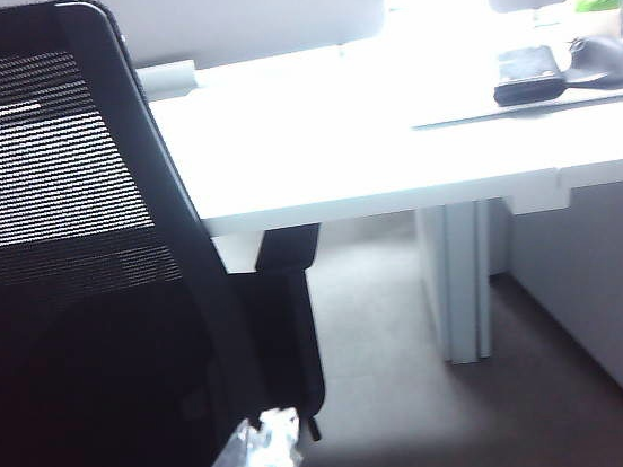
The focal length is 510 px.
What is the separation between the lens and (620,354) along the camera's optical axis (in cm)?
111.5

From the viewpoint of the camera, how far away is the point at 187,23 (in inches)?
43.19

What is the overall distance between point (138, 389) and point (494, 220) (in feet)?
3.743

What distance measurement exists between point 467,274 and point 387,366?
1.083 feet

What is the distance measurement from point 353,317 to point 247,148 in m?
0.919

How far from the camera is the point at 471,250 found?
45.96 inches

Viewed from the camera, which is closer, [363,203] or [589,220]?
[363,203]

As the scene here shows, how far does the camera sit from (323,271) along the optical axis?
5.777 feet

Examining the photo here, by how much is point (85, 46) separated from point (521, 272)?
4.419ft

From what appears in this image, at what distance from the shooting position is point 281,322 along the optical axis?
0.740 m

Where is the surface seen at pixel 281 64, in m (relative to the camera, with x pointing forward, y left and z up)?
(1.134, 0.066, 0.373)

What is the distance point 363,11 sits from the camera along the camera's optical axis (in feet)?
3.548

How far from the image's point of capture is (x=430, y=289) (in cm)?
139.0

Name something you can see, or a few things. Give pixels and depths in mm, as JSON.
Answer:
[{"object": "armrest", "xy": [287, 248], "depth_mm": 706}, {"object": "mouse", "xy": [599, 62], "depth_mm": 626}]

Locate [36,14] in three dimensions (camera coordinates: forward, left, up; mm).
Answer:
(366, 197, 157)

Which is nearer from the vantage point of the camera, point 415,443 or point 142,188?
point 142,188

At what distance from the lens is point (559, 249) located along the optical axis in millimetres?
1252

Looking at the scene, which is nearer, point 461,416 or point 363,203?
point 363,203
